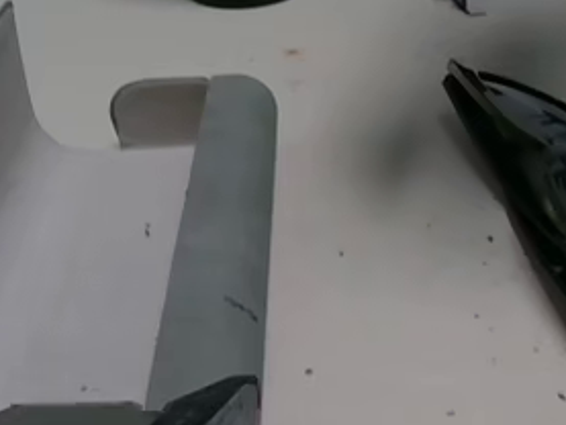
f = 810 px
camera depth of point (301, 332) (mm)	213
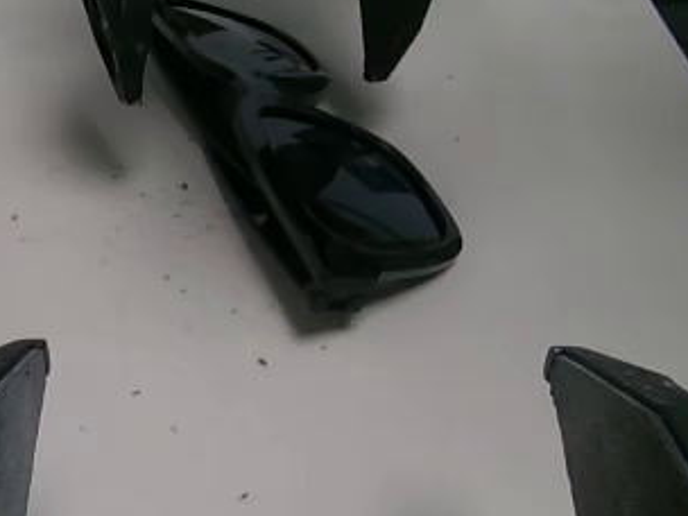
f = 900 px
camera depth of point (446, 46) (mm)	293
